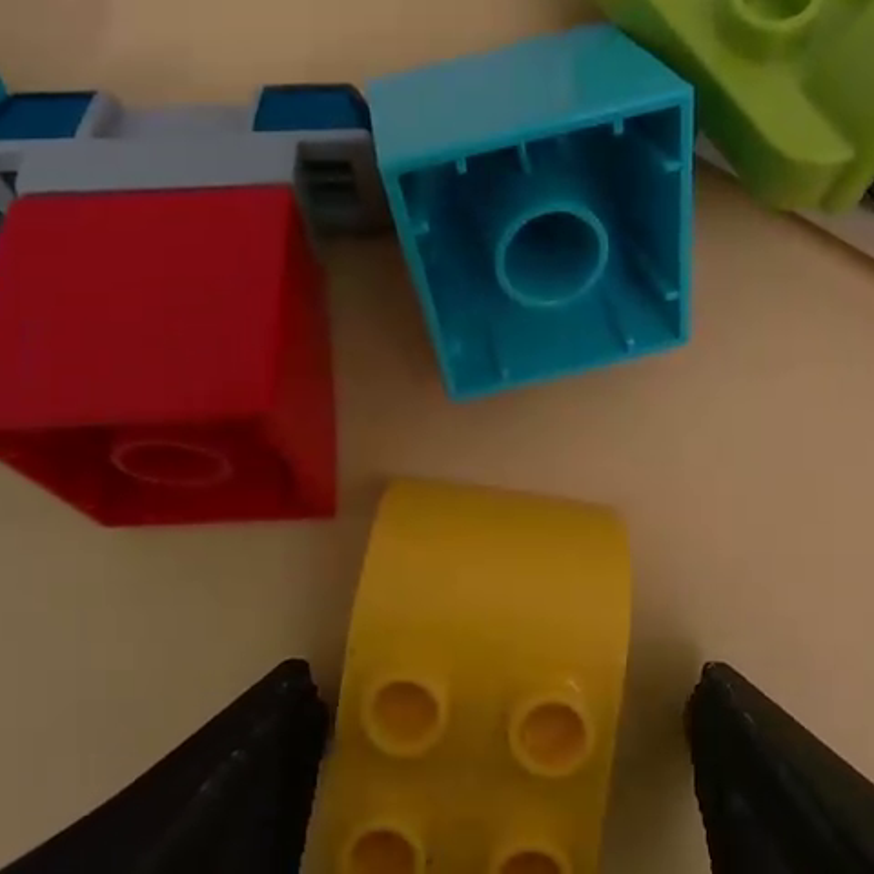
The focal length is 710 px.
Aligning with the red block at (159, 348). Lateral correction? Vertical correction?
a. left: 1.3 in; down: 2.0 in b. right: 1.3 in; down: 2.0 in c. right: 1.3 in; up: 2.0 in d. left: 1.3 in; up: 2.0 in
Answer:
d. left: 1.3 in; up: 2.0 in
